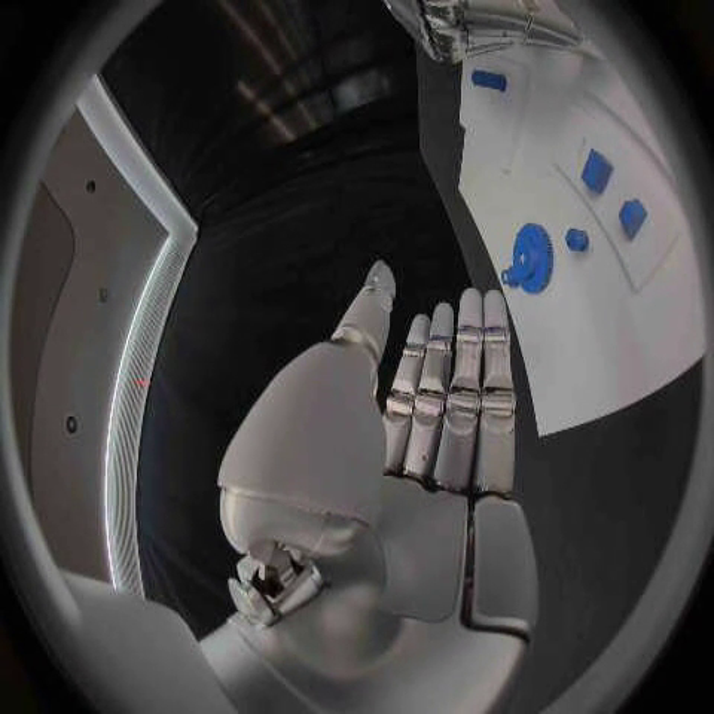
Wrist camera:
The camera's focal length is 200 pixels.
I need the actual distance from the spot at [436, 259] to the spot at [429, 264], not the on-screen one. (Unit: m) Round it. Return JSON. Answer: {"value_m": 0.03}
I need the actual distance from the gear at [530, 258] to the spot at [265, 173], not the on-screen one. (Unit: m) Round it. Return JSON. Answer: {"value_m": 1.41}
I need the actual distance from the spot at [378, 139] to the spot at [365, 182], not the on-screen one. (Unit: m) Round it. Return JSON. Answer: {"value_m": 0.24}
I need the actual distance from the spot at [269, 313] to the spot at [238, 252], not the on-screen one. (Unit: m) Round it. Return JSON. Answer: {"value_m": 0.49}
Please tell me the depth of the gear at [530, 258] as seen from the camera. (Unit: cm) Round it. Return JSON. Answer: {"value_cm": 16}
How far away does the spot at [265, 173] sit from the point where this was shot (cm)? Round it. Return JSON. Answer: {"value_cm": 99}
